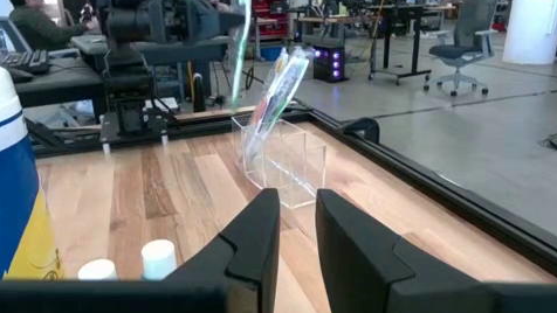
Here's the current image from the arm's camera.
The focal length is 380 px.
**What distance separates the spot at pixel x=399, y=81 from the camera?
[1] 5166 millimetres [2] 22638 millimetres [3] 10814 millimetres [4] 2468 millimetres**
1

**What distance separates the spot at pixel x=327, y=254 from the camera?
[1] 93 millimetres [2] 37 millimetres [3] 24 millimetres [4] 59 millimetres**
1

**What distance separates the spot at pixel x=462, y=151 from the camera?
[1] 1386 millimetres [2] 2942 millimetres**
2

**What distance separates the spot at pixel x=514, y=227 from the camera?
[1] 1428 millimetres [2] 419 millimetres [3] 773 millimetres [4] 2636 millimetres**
2

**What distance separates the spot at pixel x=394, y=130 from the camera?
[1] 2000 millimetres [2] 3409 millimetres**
2

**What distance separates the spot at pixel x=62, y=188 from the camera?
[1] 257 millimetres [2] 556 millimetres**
2

